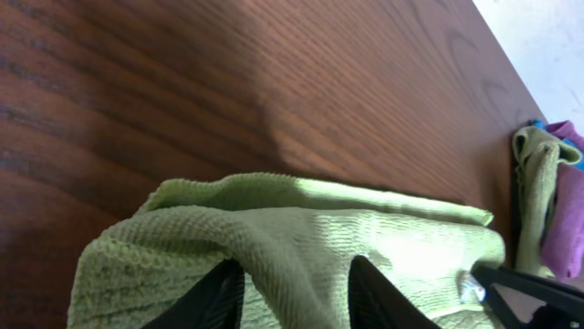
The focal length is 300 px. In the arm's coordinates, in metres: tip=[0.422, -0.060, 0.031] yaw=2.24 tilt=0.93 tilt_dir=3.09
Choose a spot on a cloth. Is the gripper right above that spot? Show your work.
Cloth: pixel (286, 223)
Spot straight below the gripper: (291, 269)
Offset right in the image ≈ 0.018 m
Offset up in the image ≈ 0.015 m
Image right, in the arm's axes = (cos(yaw), sin(yaw)) = (cos(2.24), sin(2.24)) = (-0.620, 0.784)
Image up, in the arm's axes = (-sin(yaw), cos(yaw)) = (-0.784, -0.620)
Move = offset right × image right + offset up × image up = 0.018 × (-0.620, 0.784) + 0.015 × (-0.784, -0.620) = (-0.023, 0.005) m
Goal = tip + move = (0.422, -0.060) + (-0.023, 0.005) = (0.399, -0.055) m
Distance to move = √((-0.023)² + 0.005²) = 0.024 m
Lined up (within 0.02 m)? 0.024 ≥ 0.02, so no
